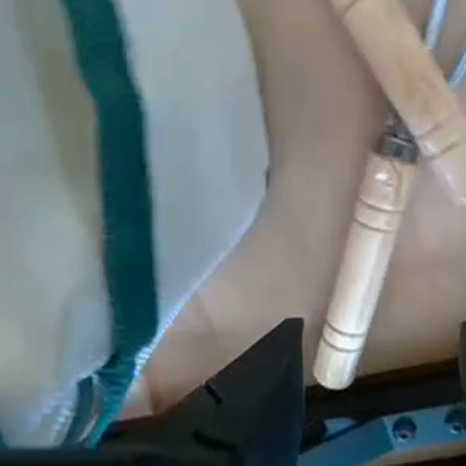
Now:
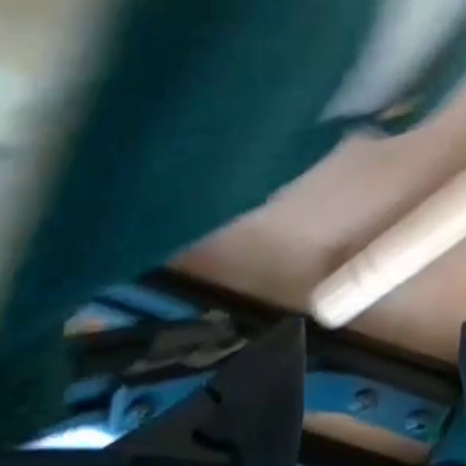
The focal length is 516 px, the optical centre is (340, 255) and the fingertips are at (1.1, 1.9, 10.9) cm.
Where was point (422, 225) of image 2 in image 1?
[348, 279]
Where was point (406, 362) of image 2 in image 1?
[427, 376]
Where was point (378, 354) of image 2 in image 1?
[397, 384]
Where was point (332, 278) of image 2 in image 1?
[319, 350]
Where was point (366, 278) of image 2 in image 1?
[337, 338]
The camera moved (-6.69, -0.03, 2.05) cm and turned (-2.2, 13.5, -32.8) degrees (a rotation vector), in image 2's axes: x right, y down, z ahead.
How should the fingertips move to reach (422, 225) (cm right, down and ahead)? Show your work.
Match in image 1: (348, 279)
Lens distortion: small
Without the rotation = (348, 279) rotated by (2.2, -13.5, 32.8) degrees = (222, 226)
Shift in x = 222 − 422 = -200 px
Pixels from centre = 222 − 340 = -118 px
Depth = (focal length × move right − pixels from centre × move ahead) / shift = (516 × (-6.69) − (-118) × 2.05) / (-200) = (-3452.04 − (-241.9)) / (-200) = -3210.14 / (-200) = 16.1 cm
Right of the camera = (x − centre x) × depth / focal length = (422 − 340) × 16.1 / 516 = 2.6 cm
Down from the camera = (y − centre y) × depth / focal length = (225 − 255) × 16.1 / 516 = -0.9 cm
Offset = (right, down, depth) − fingertips = (2.6, -0.9, 16.1) − (1.1, 1.9, 10.9) = (1.5, -2.8, 5.2) cm
Is that point where the fingertips would close? no
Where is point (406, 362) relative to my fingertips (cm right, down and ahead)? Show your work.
Match in image 1: (427, 376)
Lens distortion: small
Without the rotation = (427, 376) rotated by (2.2, -13.5, 32.8) degrees = (237, 350)
Shift in x = 237 − 406 = -169 px
Pixels from centre = 237 − 340 = -103 px
Depth = (focal length × move right − pixels from centre × move ahead) / shift = (516 × (-6.69) − (-103) × 2.05) / (-169) = (-3452.04 − (-211.15)) / (-169) = -3240.89 / (-169) = 19.2 cm
Right of the camera = (x − centre x) × depth / focal length = (406 − 340) × 19.2 / 516 = 2.5 cm
Down from the camera = (y − centre y) × depth / focal length = (362 − 255) × 19.2 / 516 = 4.0 cm
Offset = (right, down, depth) − fingertips = (2.5, 4.0, 19.2) − (1.1, 1.9, 10.9) = (1.4, 2.1, 8.3) cm
Is that point where the fingertips would close? no
